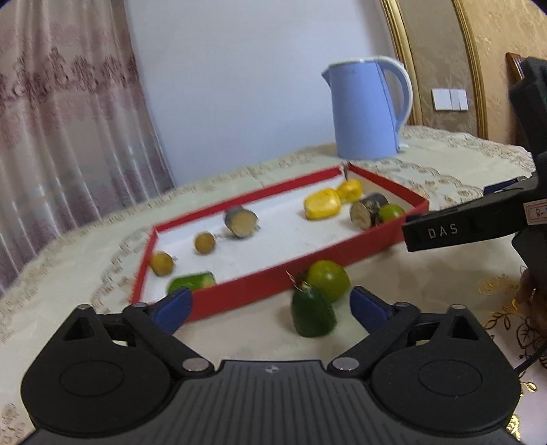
An arrow in the image starts at the small round fruit located at (204, 243) and ends at the yellow fruit located at (321, 204). Ignoring vertical movement, which way does it point, left or right?
A) left B) right
Answer: B
To make the yellow fruit located at (321, 204)'s bounding box enclose the small round fruit located at (204, 243) as well, do you extend it on the left or right side?
A) right B) left
Answer: B
